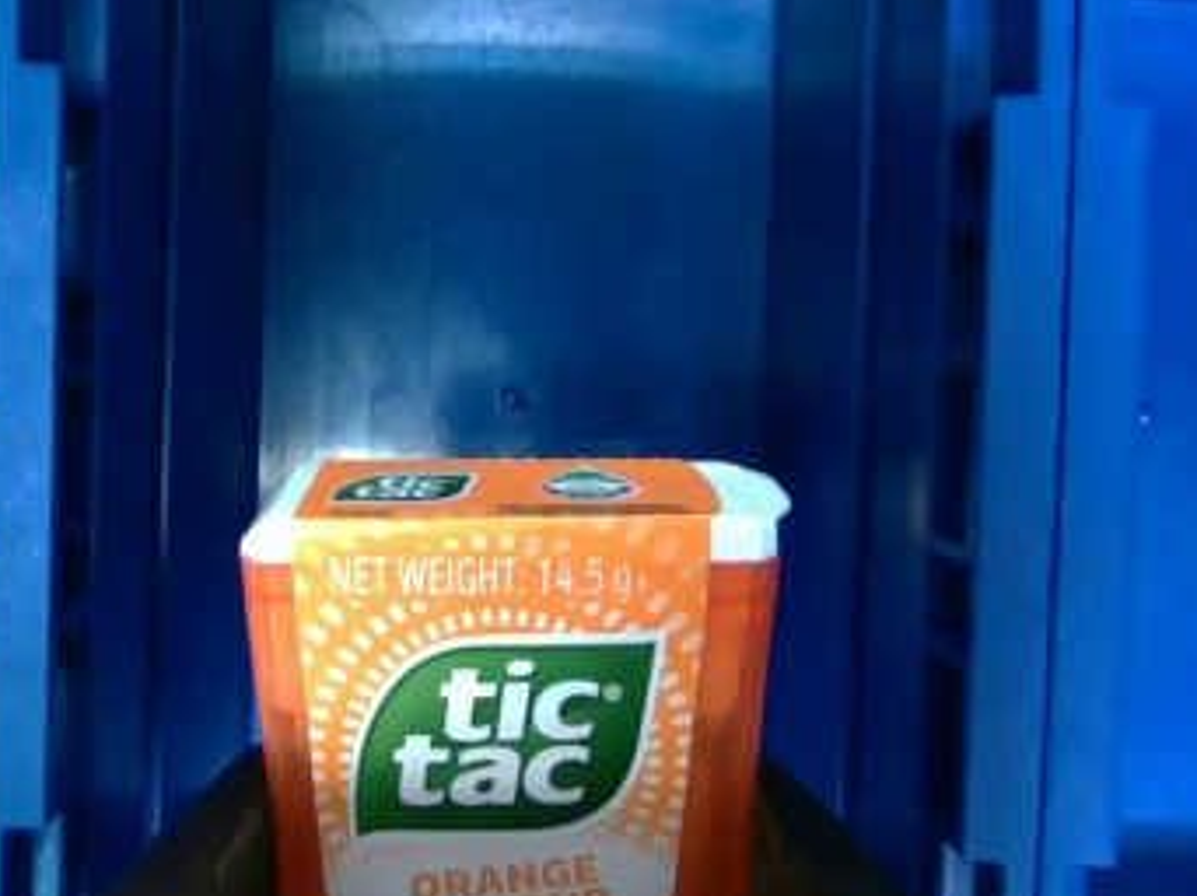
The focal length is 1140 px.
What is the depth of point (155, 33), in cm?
12.9
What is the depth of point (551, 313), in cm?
18.2
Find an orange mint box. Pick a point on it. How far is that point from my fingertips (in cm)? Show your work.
Where the fingertips would meet: pixel (493, 825), depth: about 9.6 cm
Orange mint box: pixel (509, 607), depth: about 7.2 cm
Ahead = object depth - fingertip depth = 7.2 - 9.6 = -2.4 cm
Right of the fingertips: about 0.1 cm
Down from the fingertips: about -2.3 cm
Total distance = sqrt(ahead^2 + right^2 + down^2) = sqrt((-2.4)^2 + 0.1^2 + (-2.3)^2) = 3.3 cm
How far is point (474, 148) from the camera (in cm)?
18.1
